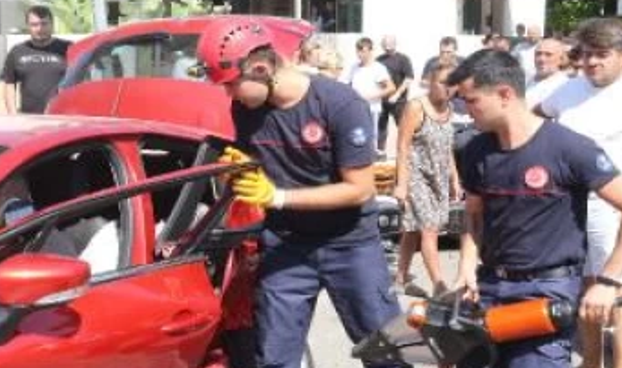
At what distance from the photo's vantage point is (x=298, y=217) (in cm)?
456

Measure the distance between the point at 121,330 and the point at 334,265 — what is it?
939 millimetres

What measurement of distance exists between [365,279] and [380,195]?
16.1 ft

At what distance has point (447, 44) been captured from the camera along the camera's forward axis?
1368 centimetres

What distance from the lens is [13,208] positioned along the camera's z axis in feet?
13.2

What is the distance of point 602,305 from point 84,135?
1.81m

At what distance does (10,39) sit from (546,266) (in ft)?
69.1

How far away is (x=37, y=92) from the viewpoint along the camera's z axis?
8.81m

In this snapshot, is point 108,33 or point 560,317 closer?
point 560,317

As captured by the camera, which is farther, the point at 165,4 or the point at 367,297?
the point at 165,4

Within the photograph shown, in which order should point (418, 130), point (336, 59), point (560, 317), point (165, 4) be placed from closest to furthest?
point (560, 317) → point (418, 130) → point (336, 59) → point (165, 4)

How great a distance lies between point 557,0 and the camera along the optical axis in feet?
142

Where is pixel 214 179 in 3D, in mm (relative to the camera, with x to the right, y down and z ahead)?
(-371, -18, 4648)

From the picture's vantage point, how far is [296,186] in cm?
457

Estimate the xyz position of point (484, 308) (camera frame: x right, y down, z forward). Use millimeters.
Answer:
(573, 417, 4106)

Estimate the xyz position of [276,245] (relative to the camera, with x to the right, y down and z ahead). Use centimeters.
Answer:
(-13, 23, 462)

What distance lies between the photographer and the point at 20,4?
1310 inches

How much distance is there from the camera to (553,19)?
4329cm

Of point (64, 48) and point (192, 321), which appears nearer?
point (192, 321)

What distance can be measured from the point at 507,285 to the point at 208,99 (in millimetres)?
3555

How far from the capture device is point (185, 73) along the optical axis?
7.69m

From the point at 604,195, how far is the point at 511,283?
43 centimetres

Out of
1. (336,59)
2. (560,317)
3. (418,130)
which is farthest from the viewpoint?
(336,59)
